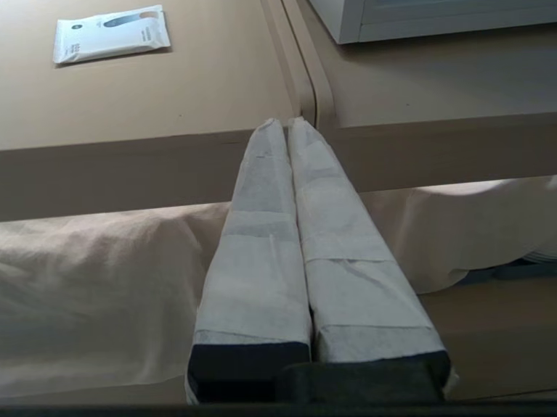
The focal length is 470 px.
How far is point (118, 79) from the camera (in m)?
0.478
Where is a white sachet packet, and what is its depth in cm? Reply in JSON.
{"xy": [130, 31], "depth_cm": 53.3}
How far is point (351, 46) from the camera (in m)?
0.514
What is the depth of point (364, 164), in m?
0.463
